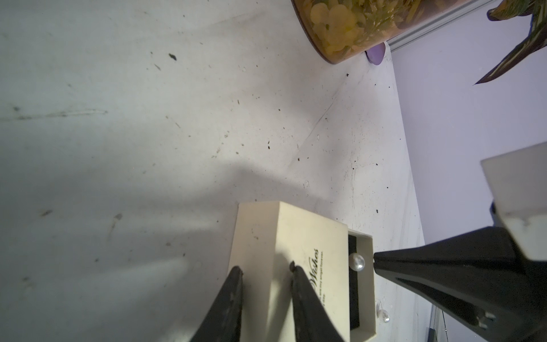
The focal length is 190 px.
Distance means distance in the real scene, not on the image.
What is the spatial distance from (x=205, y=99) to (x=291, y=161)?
8.3 centimetres

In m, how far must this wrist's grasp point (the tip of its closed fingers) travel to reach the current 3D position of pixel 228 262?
0.029

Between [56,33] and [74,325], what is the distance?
3.97 inches

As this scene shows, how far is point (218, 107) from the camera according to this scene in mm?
120

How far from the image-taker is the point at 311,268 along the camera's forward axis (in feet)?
0.363

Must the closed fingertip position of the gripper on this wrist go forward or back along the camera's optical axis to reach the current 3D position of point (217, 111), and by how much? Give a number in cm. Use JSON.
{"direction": "forward", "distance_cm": 2.4}

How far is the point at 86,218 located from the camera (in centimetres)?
7.2

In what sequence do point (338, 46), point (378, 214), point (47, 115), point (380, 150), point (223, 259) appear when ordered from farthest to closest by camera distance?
point (380, 150), point (378, 214), point (338, 46), point (223, 259), point (47, 115)

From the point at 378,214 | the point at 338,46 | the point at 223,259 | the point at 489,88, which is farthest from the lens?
the point at 489,88

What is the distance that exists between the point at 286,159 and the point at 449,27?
29.34 inches

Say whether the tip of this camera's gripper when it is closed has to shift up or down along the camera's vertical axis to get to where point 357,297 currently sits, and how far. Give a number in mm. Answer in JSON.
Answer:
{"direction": "down", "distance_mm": 61}

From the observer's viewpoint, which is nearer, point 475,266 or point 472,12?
point 475,266

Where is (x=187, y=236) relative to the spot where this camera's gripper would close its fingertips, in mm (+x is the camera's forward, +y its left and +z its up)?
(2, 41, 18)

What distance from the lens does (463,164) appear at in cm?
54.7

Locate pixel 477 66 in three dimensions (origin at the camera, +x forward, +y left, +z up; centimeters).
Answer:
(52.2, -57.1, 26.0)

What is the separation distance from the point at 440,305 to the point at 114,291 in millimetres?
215

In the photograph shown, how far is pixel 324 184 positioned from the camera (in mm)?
201

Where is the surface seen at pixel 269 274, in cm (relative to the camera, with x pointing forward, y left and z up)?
(9.1, 0.0, -4.7)

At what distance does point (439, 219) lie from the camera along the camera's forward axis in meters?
0.584

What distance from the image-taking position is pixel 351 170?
25.5 centimetres

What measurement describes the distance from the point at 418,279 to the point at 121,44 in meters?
0.229

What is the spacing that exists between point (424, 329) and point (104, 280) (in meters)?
0.620

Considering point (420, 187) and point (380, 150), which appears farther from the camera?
point (420, 187)

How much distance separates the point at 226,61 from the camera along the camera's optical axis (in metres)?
0.129

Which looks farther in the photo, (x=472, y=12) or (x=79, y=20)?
(x=472, y=12)

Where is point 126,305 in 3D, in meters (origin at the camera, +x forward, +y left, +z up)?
(0.078, 0.058, -0.052)

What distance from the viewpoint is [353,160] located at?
266 millimetres
